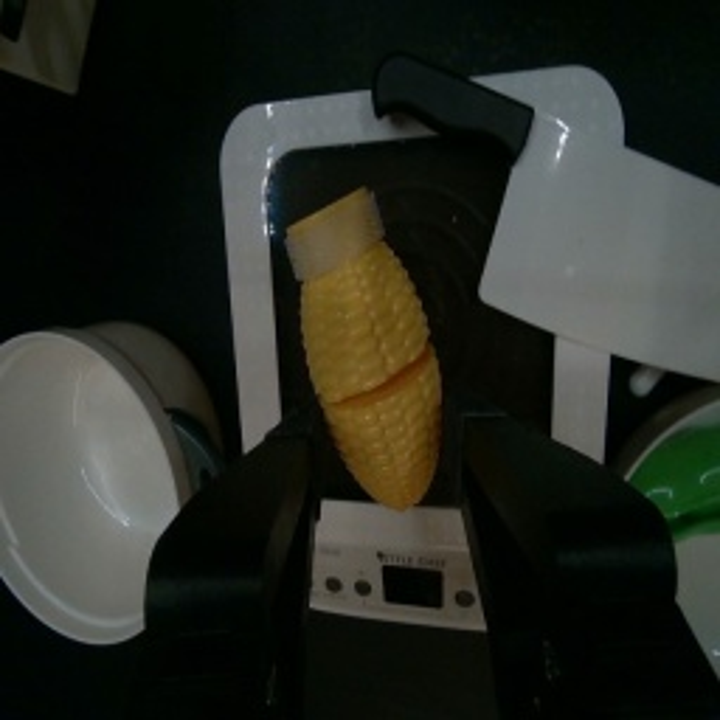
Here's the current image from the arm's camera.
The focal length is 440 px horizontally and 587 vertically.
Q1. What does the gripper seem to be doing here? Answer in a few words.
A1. picking up toy corn

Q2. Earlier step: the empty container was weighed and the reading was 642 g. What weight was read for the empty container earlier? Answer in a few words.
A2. 642 g

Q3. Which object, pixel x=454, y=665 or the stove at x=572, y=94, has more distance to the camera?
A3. pixel x=454, y=665

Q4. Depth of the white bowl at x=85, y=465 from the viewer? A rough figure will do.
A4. 10in

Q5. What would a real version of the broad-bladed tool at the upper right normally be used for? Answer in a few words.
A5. chopping food

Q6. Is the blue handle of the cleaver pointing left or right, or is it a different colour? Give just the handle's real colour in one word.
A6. black

